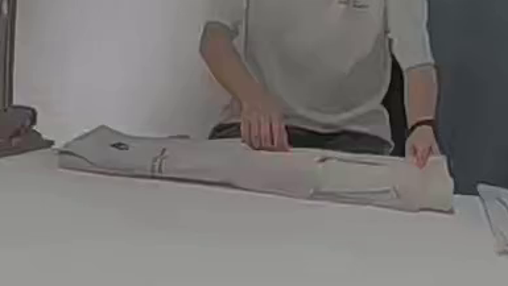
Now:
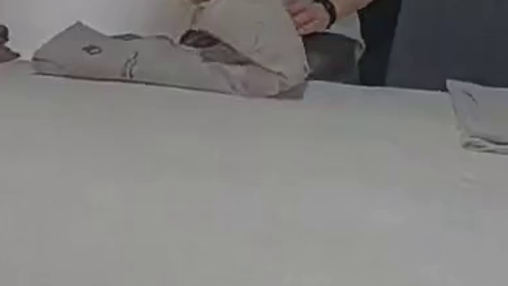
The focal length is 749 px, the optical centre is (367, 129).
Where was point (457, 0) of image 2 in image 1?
[483, 100]
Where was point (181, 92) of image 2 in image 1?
[211, 189]
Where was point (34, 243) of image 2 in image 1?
out of view
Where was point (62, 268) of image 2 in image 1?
out of view
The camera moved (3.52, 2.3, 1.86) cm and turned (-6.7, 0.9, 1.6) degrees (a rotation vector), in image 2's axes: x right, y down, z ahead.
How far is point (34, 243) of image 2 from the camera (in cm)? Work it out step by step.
Same point in image 1: out of view, so can't triangulate
Estimated depth ≈ 64.0 cm
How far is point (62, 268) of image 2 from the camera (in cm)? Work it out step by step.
Same point in image 1: out of view, so can't triangulate
Estimated depth ≈ 60.4 cm
